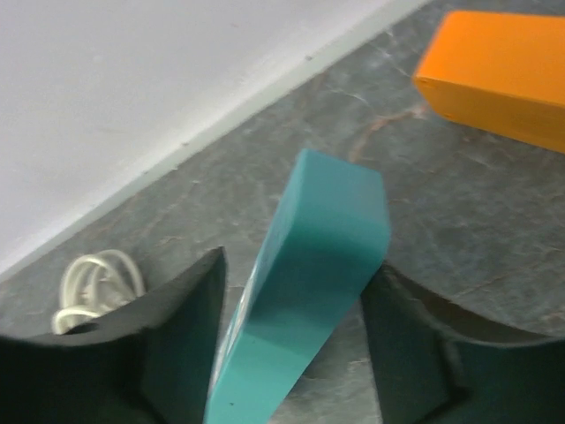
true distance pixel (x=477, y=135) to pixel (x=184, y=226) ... 230 mm.
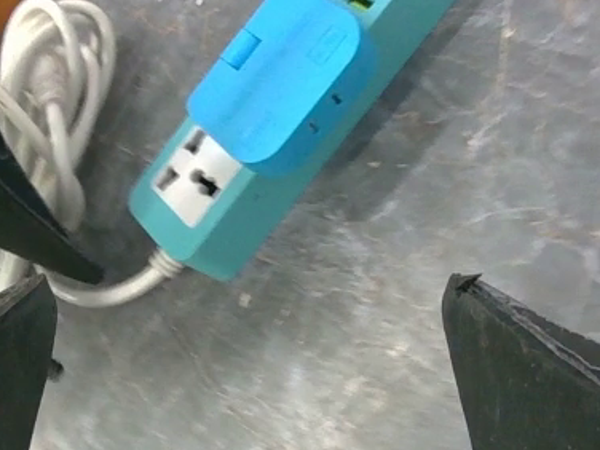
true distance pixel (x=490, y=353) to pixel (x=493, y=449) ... 16 mm.
